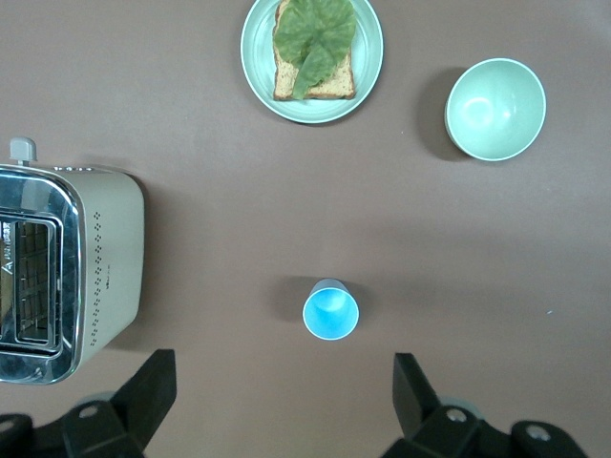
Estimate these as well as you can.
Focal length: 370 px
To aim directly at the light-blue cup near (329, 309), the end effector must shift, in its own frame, down.
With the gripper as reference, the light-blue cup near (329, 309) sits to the right.
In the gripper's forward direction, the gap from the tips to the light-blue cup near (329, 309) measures 42 centimeters.
